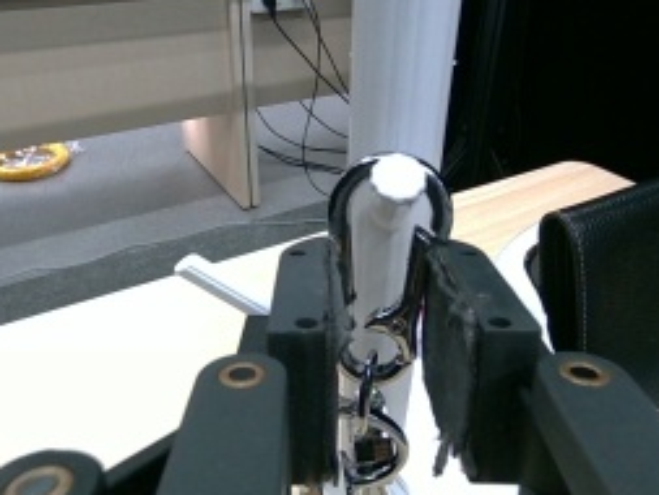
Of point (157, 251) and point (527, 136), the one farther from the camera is point (157, 251).
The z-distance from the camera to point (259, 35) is 1.48 m.
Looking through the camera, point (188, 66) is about 1.40 m away.
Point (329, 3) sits 1.54 m from the camera.
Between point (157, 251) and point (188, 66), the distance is 0.53 m.
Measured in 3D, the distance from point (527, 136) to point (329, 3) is 0.65 m.
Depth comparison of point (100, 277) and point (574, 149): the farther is point (100, 277).
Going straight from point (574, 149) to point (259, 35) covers 0.84 m.
